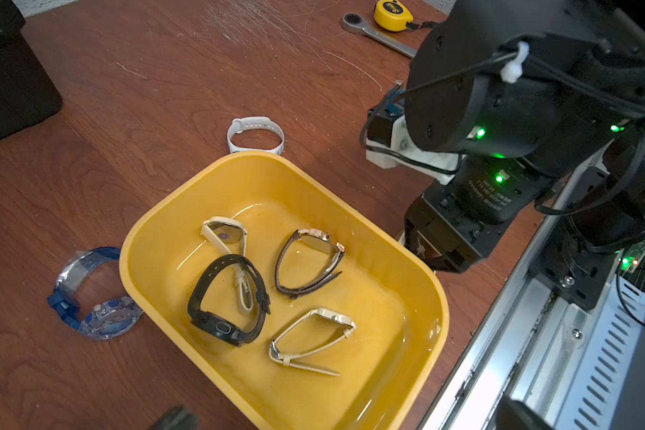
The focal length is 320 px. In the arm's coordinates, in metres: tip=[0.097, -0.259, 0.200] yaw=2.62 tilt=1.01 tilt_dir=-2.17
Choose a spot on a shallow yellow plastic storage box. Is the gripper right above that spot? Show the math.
Shallow yellow plastic storage box: at (329, 420)
Going straight down, the gripper lands at: (322, 424)
Error right in the image ~ 0.005 m
Error up in the image ~ 0.003 m
Image right, in the arm's axes = (cos(yaw), sin(yaw)) = (cos(2.62), sin(2.62)) = (-0.867, 0.498)
Image up, in the arm's axes = (-sin(yaw), cos(yaw)) = (-0.498, -0.867)
Move = error right * image right + error up * image up = 0.005 * (-0.867, 0.498) + 0.003 * (-0.498, -0.867) = (-0.006, 0.000) m
Goal = tip + move = (0.097, -0.259) + (-0.006, 0.000) = (0.091, -0.259) m
Distance to move = sqrt((-0.006)**2 + 0.000**2) = 0.006 m
Lined up (within 0.02 m)? 0.006 < 0.02, so yes
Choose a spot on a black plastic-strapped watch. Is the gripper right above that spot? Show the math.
Black plastic-strapped watch: at (215, 325)
Going straight down, the gripper lands at: (322, 424)
Error right in the image ~ -0.093 m
Error up in the image ~ 0.068 m
Image right, in the arm's axes = (cos(yaw), sin(yaw)) = (cos(2.62), sin(2.62)) = (-0.867, 0.498)
Image up, in the arm's axes = (-sin(yaw), cos(yaw)) = (-0.498, -0.867)
Move = error right * image right + error up * image up = -0.093 * (-0.867, 0.498) + 0.068 * (-0.498, -0.867) = (0.047, -0.105) m
Goal = tip + move = (0.097, -0.259) + (0.047, -0.105) = (0.144, -0.364) m
Distance to move = sqrt(0.047**2 + (-0.105)**2) = 0.115 m
Lined up (within 0.02 m)? 0.115 >= 0.02, so no
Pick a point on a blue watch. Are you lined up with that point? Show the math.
Blue watch: at (114, 315)
Going straight down, the gripper lands at: (322, 424)
Error right in the image ~ -0.170 m
Error up in the image ~ 0.071 m
Image right, in the arm's axes = (cos(yaw), sin(yaw)) = (cos(2.62), sin(2.62)) = (-0.867, 0.498)
Image up, in the arm's axes = (-sin(yaw), cos(yaw)) = (-0.498, -0.867)
Move = error right * image right + error up * image up = -0.170 * (-0.867, 0.498) + 0.071 * (-0.498, -0.867) = (0.112, -0.146) m
Goal = tip + move = (0.097, -0.259) + (0.112, -0.146) = (0.209, -0.405) m
Distance to move = sqrt(0.112**2 + (-0.146)**2) = 0.184 m
Lined up (within 0.02 m)? 0.184 >= 0.02, so no
